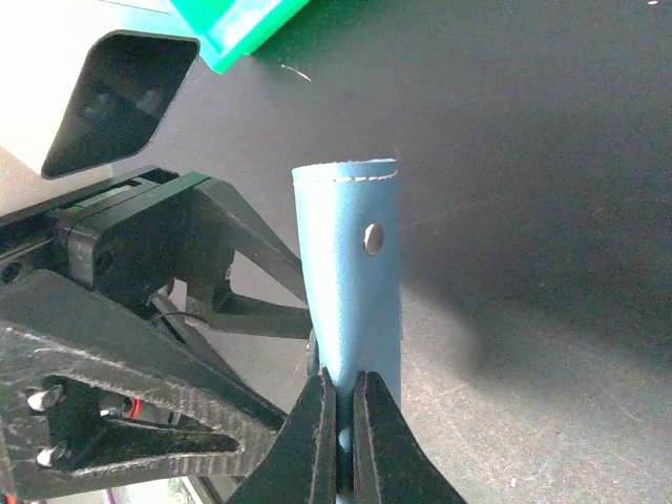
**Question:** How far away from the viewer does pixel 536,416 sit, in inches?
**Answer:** 6.6 inches

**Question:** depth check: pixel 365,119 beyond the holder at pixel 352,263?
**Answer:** Yes

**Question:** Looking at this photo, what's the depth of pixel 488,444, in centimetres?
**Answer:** 17.8 centimetres

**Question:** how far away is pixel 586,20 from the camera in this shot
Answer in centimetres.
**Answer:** 17.6 centimetres

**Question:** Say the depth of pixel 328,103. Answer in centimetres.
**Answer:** 27.5 centimetres

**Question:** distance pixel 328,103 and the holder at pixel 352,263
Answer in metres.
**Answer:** 0.220 metres

